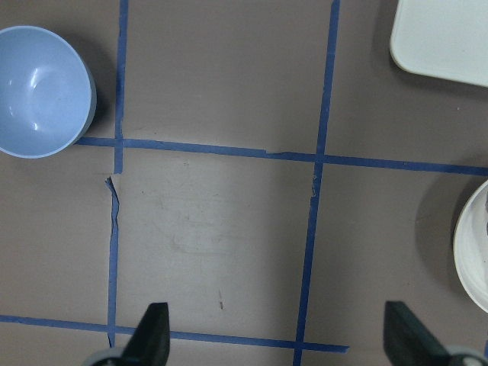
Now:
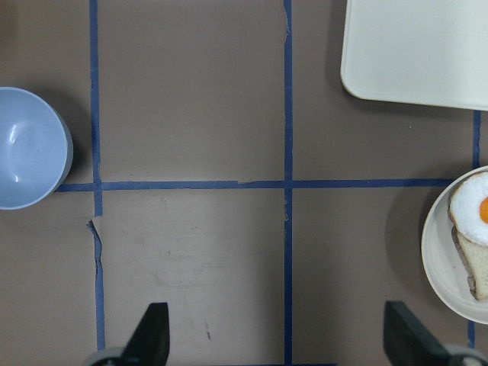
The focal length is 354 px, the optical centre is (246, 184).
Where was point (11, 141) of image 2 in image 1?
[32, 86]
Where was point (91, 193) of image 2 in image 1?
[112, 149]
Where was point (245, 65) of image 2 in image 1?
[287, 24]
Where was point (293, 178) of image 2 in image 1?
[326, 153]
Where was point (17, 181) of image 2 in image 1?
[36, 129]
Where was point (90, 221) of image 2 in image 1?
[109, 178]
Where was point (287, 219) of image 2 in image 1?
[314, 195]
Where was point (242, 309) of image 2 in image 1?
[257, 282]
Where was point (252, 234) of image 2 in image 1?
[275, 207]
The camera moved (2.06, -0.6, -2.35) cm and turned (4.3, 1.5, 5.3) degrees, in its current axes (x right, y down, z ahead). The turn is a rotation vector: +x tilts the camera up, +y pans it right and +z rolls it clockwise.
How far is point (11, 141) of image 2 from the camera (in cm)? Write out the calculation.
In image 1: (32, 86)
Lens distortion: small
Without the rotation = (32, 86) rotated by (-4.3, -1.5, -5.3) degrees = (16, 133)
Shift in y = 133 - 141 = -8 px, too small to triangulate
Depth ~ 43.1 cm
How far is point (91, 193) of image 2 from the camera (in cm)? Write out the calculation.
In image 1: (112, 149)
Lens distortion: small
Without the rotation = (112, 149) rotated by (-4.3, -1.5, -5.3) degrees = (100, 188)
Shift in x = 100 - 91 = 9 px, too small to triangulate
Depth ~ 44.3 cm
